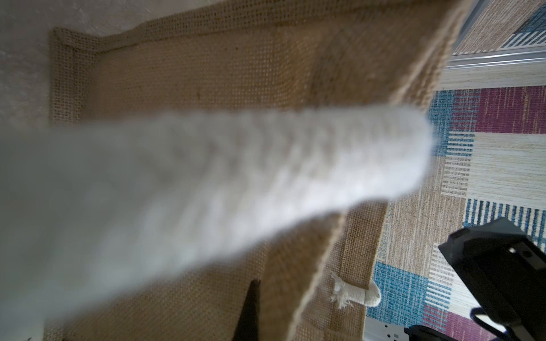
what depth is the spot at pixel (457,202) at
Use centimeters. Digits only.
63.1
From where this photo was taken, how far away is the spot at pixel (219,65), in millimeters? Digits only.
109
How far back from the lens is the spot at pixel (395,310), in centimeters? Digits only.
71.7
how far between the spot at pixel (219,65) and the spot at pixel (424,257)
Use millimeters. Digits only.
884
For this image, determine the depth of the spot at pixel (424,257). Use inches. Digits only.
26.4
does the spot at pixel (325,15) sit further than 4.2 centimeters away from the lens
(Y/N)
Y.
